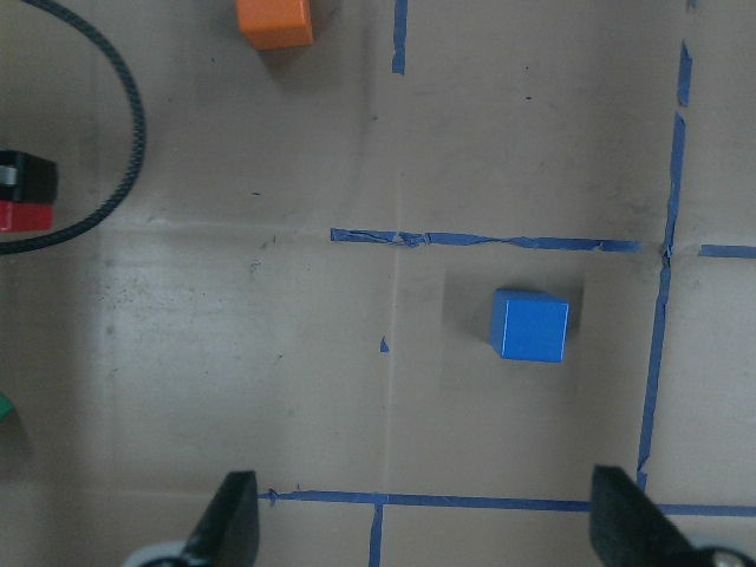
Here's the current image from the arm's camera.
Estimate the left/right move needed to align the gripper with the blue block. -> 10.3 centimetres right.
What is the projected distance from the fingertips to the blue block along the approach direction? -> About 27.1 centimetres.
